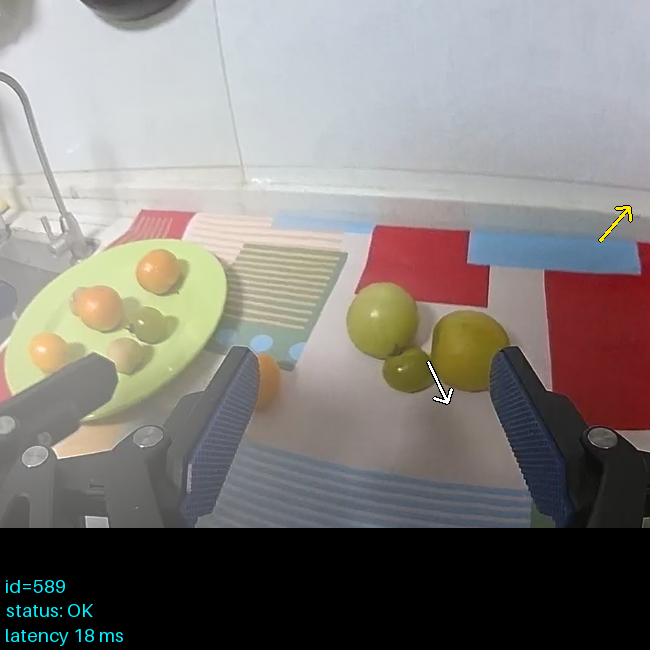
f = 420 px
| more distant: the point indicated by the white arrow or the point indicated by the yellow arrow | the point indicated by the yellow arrow |
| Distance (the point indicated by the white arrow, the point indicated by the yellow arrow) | 24.1cm |
